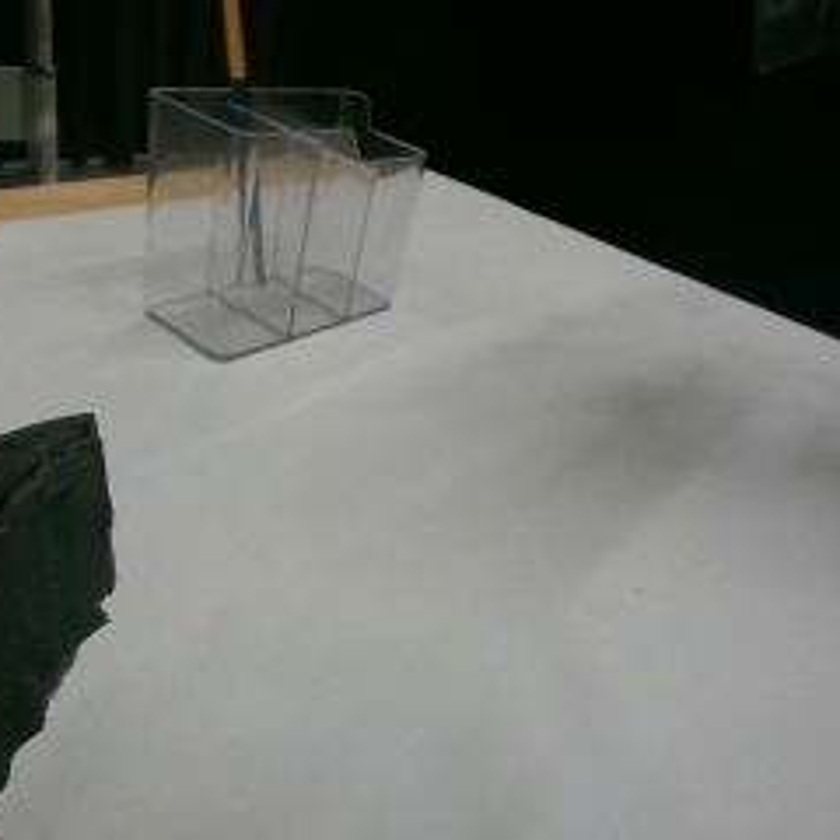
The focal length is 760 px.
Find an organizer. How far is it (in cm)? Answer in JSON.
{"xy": [281, 187], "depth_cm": 31.5}
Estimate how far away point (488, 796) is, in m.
0.19
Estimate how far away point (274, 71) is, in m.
2.63
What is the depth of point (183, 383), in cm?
32.1
